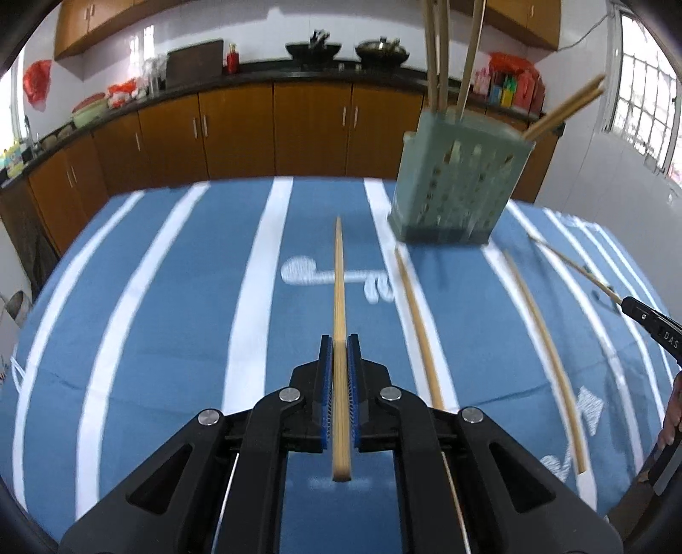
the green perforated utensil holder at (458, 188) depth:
233 mm
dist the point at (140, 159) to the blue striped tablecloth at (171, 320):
1488 mm
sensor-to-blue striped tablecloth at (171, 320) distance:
186 mm
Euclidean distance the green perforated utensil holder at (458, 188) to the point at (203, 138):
1339 mm
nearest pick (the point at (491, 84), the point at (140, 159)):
the point at (140, 159)
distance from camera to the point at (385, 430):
63 mm
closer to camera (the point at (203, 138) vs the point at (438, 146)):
the point at (438, 146)
